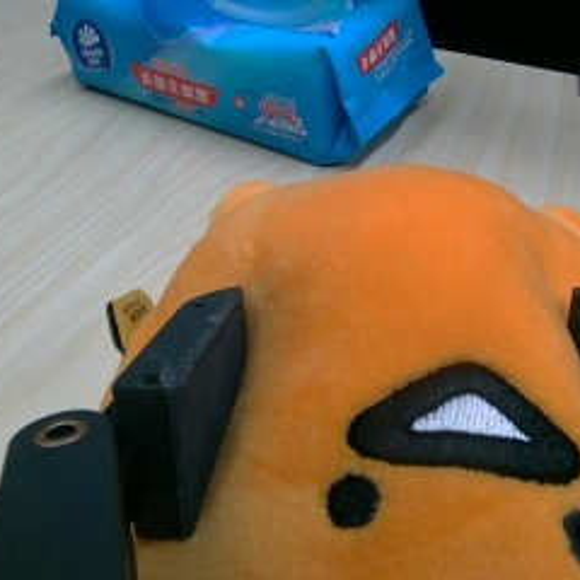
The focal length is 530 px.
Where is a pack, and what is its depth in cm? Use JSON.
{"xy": [247, 59], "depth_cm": 25.6}
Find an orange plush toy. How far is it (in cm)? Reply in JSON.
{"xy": [404, 363], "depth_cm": 8.3}
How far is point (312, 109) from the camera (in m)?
0.257
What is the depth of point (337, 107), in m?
0.257
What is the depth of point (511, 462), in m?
0.075
